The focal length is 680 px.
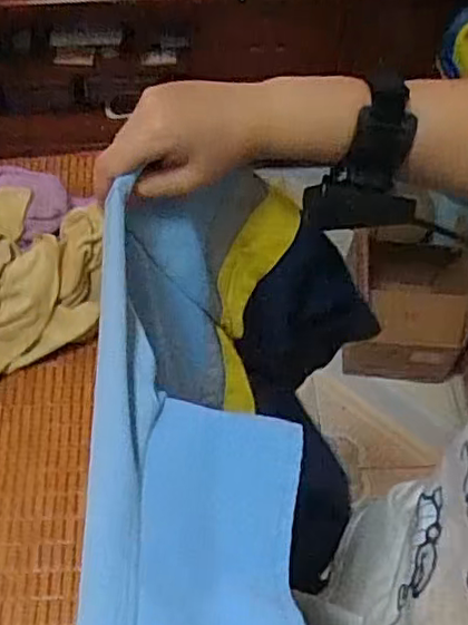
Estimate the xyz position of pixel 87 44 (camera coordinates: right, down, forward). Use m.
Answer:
(-0.352, -0.642, 1.611)

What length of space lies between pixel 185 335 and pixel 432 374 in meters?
1.150

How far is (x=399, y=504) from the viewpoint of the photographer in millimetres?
529

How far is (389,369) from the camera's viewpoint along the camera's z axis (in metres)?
1.532

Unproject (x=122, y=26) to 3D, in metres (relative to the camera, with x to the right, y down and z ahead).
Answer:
(-0.259, -0.657, 1.554)

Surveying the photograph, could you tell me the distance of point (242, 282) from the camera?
1.741ft

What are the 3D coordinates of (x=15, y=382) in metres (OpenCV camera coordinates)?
(-0.314, 0.101, 0.948)

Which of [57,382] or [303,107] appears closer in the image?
[303,107]

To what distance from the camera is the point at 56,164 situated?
47.72 inches

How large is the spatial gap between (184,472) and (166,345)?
164 mm

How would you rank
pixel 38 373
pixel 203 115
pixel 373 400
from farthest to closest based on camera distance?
pixel 373 400, pixel 38 373, pixel 203 115

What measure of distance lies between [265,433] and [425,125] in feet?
0.726

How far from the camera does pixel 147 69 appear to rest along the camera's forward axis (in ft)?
5.663

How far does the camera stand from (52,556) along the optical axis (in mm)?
828

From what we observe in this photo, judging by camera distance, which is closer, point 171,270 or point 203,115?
point 203,115

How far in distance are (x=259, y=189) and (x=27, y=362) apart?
585mm

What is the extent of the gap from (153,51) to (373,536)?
1.413 m

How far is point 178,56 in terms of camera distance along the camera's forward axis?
5.547 ft

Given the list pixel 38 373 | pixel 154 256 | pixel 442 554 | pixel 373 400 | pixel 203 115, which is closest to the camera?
pixel 442 554

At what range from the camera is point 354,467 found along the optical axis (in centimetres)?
147.9

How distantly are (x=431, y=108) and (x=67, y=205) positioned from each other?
0.802 m

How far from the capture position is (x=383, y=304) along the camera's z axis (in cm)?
142.4

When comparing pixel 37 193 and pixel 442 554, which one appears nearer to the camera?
pixel 442 554
